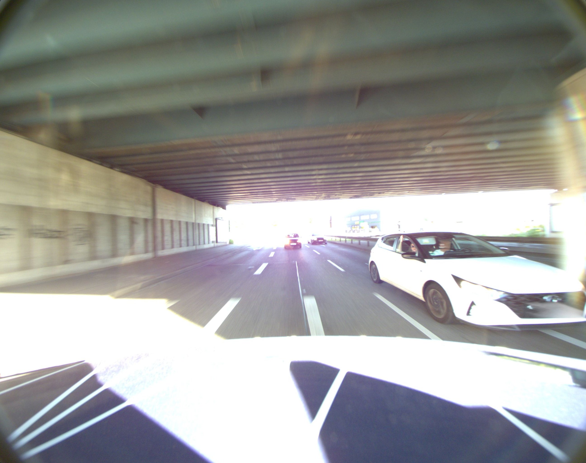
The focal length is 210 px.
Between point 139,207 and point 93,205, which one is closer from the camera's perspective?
point 93,205

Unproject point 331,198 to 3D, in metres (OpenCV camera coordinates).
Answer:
(4.11, -3.82, 22.50)

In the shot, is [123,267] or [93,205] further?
[123,267]

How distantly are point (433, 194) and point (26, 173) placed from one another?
28175 mm

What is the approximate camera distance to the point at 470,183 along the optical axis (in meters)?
16.4

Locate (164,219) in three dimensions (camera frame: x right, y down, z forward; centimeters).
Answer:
(-854, -94, 1359)

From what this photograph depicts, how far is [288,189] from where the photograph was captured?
666 inches

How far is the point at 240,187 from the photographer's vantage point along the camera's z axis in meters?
15.6

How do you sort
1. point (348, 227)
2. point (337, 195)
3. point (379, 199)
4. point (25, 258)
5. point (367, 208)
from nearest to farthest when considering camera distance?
point (25, 258)
point (337, 195)
point (379, 199)
point (367, 208)
point (348, 227)

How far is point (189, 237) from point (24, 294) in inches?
439

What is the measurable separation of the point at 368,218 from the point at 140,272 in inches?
2537

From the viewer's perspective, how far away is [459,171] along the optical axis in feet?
42.2

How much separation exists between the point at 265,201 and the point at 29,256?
17.4 metres

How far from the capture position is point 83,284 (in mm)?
6752

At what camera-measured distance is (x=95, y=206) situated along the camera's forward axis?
885 centimetres

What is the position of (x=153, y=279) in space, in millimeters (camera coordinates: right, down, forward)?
(-5166, 1664, 7580)

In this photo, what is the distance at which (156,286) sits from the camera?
702cm

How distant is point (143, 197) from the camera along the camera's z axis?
1170 centimetres

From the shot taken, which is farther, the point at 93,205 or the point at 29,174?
the point at 93,205

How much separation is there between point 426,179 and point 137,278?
17.8 meters

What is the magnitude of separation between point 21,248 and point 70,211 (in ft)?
6.47

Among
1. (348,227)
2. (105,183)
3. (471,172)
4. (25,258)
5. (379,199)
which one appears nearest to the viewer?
(25,258)

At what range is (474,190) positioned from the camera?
19.8 m
